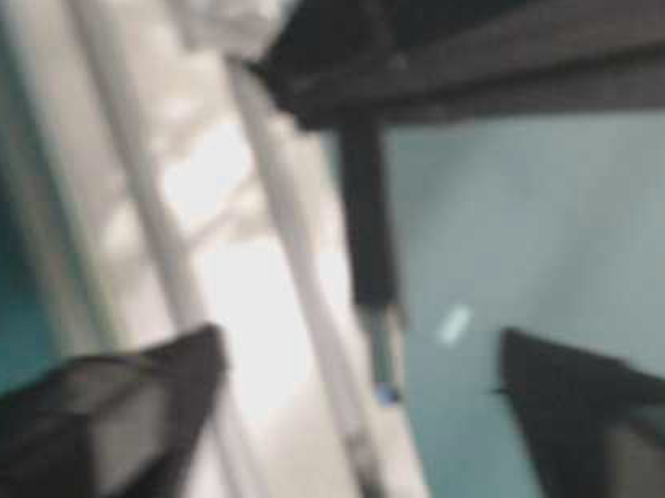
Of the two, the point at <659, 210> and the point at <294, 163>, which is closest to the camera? point at <294, 163>
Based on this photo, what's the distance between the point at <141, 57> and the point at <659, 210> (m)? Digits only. 0.211
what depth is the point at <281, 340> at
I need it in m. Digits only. 0.211
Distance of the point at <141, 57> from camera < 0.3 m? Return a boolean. True
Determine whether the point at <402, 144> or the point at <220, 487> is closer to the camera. point at <220, 487>
